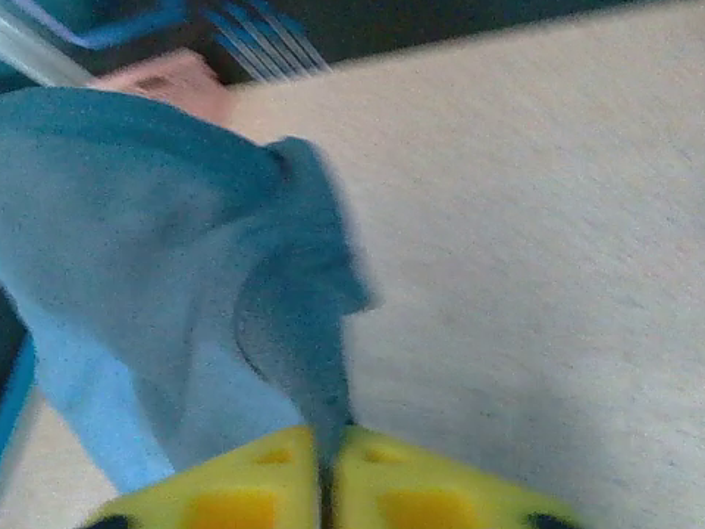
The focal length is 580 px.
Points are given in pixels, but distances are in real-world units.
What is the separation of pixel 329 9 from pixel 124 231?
0.561 metres

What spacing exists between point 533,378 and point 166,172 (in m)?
0.385

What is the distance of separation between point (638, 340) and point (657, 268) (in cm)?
5.7

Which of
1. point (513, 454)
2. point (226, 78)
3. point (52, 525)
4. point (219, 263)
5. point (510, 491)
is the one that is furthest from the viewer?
point (226, 78)

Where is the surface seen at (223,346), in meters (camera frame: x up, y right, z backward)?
(-0.017, -0.027, -0.121)

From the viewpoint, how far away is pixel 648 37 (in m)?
0.515

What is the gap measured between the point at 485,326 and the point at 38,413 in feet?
2.039

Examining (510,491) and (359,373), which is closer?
(510,491)

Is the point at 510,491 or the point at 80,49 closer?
the point at 510,491

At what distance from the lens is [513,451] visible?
17.49 inches

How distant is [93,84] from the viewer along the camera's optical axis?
0.887 metres

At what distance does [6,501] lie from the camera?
726mm

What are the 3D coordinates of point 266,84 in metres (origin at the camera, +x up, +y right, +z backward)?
(0.249, -0.119, -0.780)

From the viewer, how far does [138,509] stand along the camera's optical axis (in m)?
0.065

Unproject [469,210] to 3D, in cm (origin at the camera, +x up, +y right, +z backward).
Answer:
(5.0, 10.8, -54.2)

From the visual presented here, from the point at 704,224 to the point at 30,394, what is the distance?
825 mm

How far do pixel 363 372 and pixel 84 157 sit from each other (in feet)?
1.367

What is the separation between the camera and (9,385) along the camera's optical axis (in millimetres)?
845

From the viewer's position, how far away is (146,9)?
2.295ft

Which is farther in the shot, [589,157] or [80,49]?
[80,49]

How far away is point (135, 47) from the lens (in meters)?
0.783

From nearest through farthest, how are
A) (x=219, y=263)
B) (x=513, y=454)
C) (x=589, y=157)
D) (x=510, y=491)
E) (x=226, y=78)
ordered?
(x=510, y=491) → (x=219, y=263) → (x=513, y=454) → (x=589, y=157) → (x=226, y=78)

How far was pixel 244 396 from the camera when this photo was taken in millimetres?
119
